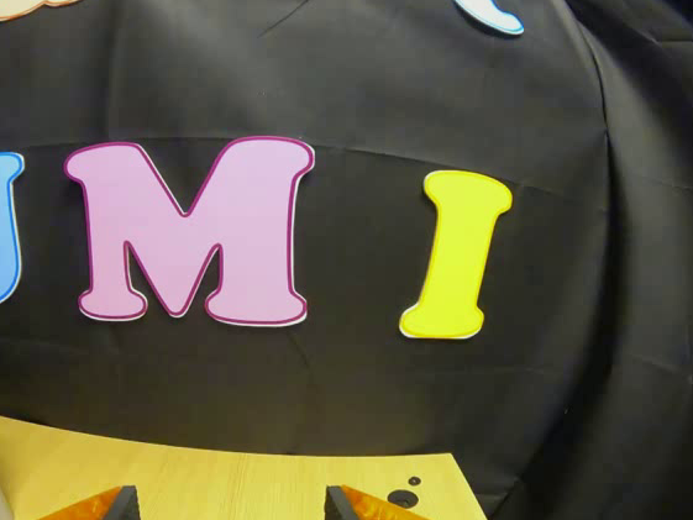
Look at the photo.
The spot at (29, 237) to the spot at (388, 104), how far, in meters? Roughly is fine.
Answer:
Roughly 0.68m in a straight line.
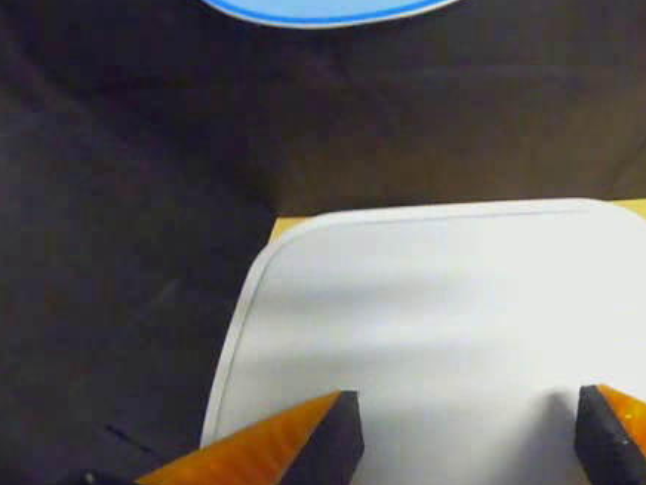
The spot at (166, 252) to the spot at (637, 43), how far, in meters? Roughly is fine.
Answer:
Roughly 0.63m in a straight line.
